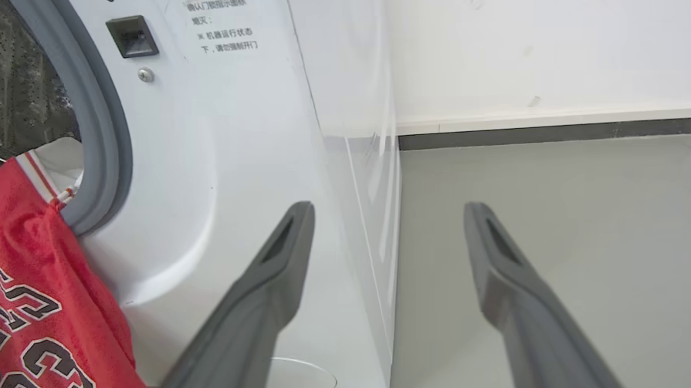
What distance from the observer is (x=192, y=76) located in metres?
0.216

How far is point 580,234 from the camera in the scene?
0.637 meters

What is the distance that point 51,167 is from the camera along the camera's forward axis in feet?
1.320

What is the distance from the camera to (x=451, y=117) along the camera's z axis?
869mm

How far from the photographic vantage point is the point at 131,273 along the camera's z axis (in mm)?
388

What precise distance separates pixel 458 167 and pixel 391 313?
44.5 centimetres

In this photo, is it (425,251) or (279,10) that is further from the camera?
(425,251)

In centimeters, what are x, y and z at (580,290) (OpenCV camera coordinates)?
(36.6, 15.1, 55.9)

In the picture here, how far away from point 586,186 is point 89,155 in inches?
31.41

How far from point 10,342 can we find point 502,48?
2.810ft

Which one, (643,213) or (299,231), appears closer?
(299,231)

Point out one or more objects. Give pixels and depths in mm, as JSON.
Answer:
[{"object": "jersey", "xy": [22, 280], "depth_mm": 358}, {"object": "washing machine", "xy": [239, 150], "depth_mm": 244}, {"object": "dark baseboard", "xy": [547, 133], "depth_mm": 837}]

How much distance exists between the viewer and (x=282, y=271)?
85 mm

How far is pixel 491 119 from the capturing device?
839mm

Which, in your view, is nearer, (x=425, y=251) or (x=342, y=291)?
(x=342, y=291)

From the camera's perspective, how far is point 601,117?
2.547 feet

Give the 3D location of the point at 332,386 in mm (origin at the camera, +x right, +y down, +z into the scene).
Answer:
(-16, 237, 470)

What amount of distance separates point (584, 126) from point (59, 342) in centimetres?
96.3
